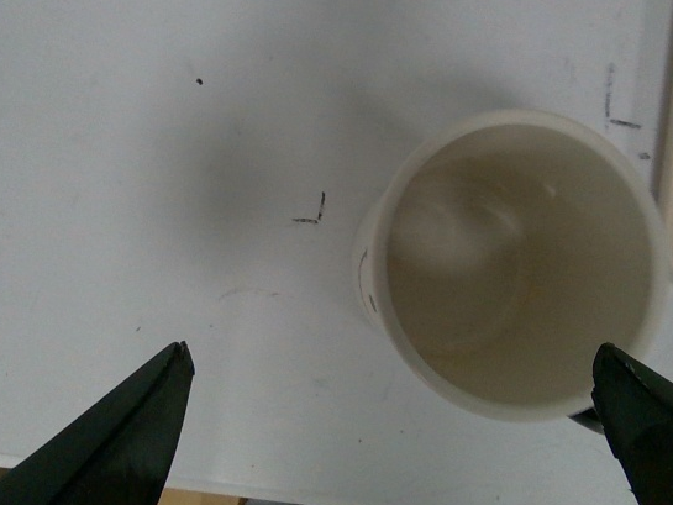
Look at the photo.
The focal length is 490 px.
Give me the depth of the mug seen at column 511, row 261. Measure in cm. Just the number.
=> 23.1
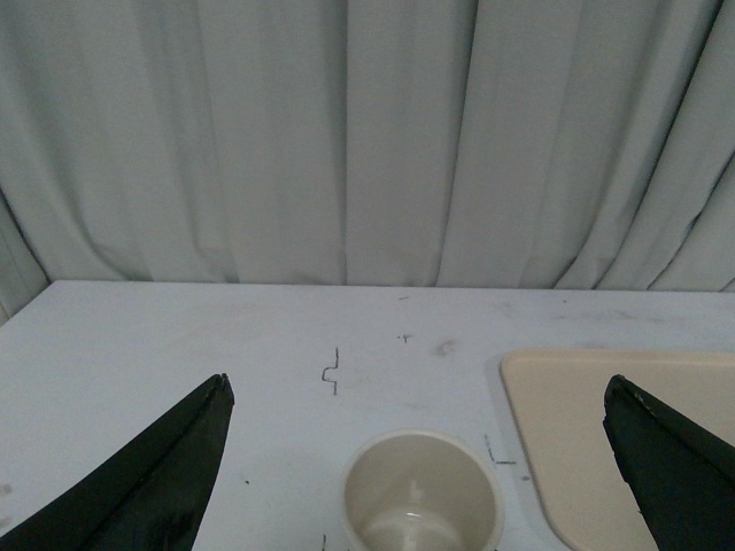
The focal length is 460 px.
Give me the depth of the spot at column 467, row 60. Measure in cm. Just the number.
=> 43.4
